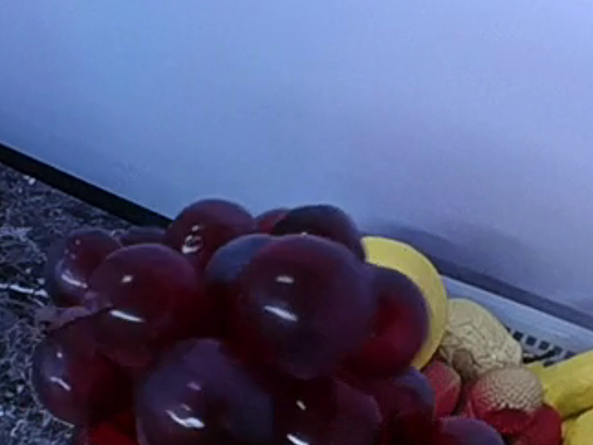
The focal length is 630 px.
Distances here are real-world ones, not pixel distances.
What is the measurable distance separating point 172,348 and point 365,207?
16.14 inches

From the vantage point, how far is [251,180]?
0.529 m

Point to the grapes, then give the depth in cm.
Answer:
(260, 374), 8.8 cm

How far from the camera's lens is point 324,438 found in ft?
0.283

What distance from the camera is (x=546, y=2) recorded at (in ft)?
1.055

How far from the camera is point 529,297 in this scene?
0.473m

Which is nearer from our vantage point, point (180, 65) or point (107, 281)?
point (107, 281)

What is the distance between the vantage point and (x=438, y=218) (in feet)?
1.523

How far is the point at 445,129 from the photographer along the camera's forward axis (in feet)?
1.346

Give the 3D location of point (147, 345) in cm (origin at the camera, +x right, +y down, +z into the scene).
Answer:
(-2.2, 1.8, 9.0)

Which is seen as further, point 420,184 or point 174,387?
point 420,184

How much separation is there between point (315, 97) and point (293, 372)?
37.1cm

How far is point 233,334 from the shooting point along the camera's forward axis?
0.296 ft

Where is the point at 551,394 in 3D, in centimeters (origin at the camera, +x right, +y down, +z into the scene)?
(16.4, 11.0, 37.0)

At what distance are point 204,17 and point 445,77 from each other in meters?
0.181

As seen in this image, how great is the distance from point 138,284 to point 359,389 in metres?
0.040

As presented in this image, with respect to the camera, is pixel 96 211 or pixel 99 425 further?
pixel 96 211

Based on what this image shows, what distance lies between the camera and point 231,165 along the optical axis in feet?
1.740
